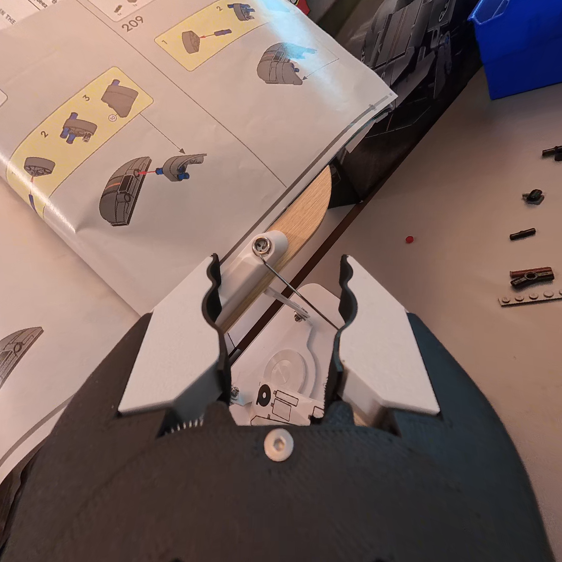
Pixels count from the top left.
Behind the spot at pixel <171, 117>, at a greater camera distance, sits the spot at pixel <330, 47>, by 39 mm.
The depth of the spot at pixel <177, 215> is 134 mm.
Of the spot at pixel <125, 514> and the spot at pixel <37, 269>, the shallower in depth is the spot at pixel <125, 514>.
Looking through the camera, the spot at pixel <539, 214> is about 212 mm away.
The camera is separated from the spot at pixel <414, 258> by 266 mm.
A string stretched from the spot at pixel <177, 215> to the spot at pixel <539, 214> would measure 303 mm.
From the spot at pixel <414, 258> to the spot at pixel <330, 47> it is 208 mm.
